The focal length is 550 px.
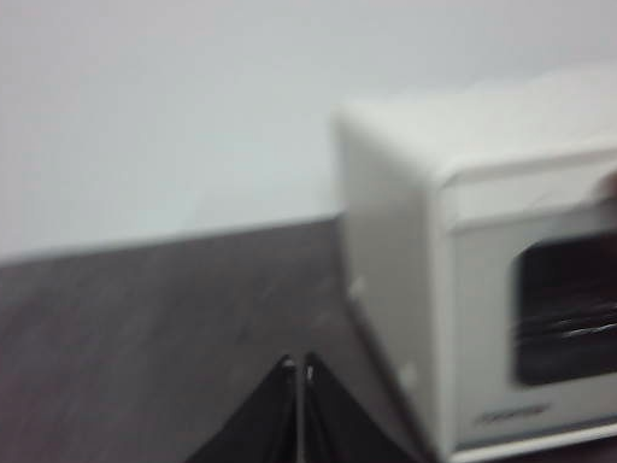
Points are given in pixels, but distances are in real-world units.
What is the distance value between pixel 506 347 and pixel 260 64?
49.6 centimetres

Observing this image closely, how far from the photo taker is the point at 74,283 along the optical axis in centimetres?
64.3

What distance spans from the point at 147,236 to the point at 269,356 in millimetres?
336

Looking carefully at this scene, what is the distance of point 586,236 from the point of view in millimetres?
264

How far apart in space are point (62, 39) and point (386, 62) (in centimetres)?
38.5

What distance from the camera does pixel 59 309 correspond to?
0.59 meters

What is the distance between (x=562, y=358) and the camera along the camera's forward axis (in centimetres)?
29.6

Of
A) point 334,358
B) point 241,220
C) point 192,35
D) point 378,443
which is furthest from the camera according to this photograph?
point 241,220

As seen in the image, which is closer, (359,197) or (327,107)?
(359,197)

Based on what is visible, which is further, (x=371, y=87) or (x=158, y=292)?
(x=371, y=87)

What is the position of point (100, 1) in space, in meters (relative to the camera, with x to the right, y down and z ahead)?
(-0.235, -0.260, 0.624)

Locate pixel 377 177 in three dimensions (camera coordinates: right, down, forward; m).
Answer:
(0.041, -0.032, 0.328)

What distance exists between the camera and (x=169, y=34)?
64.6 cm

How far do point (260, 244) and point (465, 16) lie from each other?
0.38 metres

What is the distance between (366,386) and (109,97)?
46.7cm

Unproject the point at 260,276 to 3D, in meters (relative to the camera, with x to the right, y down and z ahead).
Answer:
(-0.054, 0.051, 0.618)

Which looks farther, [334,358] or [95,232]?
[95,232]

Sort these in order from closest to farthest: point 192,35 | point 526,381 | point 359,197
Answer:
point 526,381
point 359,197
point 192,35

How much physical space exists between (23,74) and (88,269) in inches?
9.49

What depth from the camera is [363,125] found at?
350 mm

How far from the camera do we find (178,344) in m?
0.50

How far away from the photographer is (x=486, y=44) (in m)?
0.70

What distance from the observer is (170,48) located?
25.65 inches
